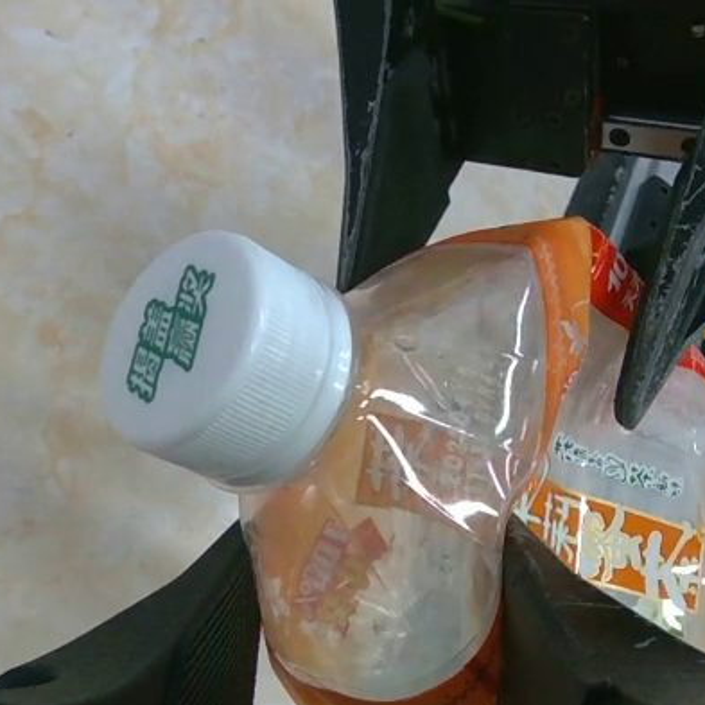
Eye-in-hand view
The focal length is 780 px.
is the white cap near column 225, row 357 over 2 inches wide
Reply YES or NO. NO
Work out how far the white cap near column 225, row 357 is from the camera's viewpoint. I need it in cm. I'd say 9.7 centimeters.
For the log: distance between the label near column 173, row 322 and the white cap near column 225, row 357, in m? About 0.011 meters apart.
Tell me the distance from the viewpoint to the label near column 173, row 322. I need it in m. I'd say 0.103 meters.
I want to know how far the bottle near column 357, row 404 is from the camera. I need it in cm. The camera is 11.1 centimeters from the bottle near column 357, row 404.
